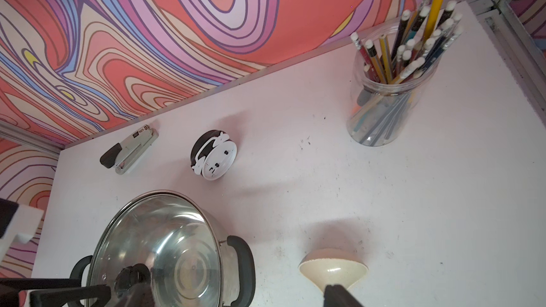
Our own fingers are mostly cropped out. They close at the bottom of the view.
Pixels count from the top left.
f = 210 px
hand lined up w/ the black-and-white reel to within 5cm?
No
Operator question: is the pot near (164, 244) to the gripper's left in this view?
Yes
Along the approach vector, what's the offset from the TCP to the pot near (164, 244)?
Approximately 29.1cm
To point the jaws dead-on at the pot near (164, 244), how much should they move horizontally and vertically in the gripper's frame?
Left 17.2cm / down 24.4cm
